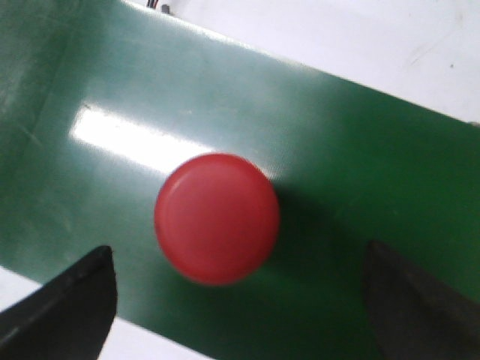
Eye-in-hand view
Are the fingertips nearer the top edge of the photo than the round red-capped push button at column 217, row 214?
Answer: No.
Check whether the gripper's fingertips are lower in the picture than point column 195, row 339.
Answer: No.
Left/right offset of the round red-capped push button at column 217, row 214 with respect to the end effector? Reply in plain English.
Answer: Centering the tool tip on the round red-capped push button at column 217, row 214 calls for a sideways translation of 0.4 inches left.
